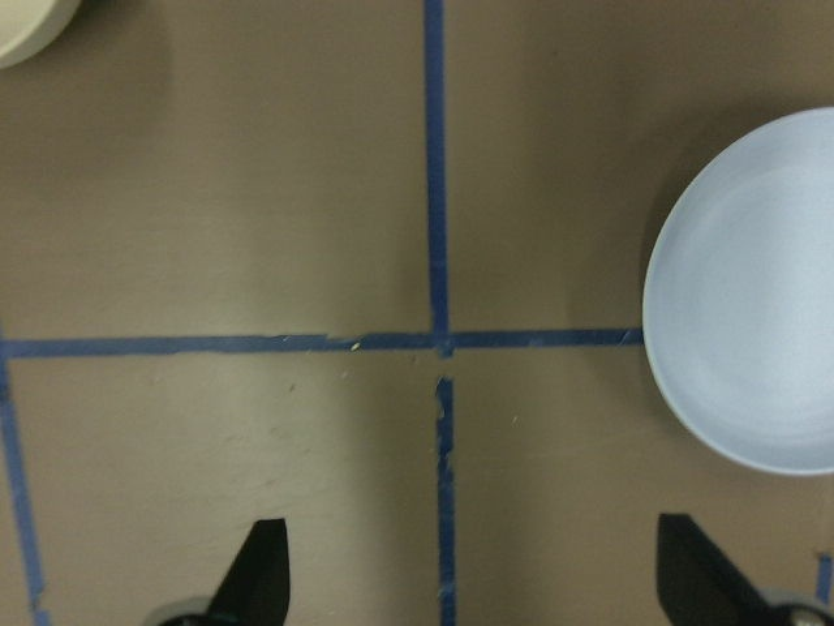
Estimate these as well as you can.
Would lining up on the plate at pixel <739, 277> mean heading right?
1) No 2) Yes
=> 2
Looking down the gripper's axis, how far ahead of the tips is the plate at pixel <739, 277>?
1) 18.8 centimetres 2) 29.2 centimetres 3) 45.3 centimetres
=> 1
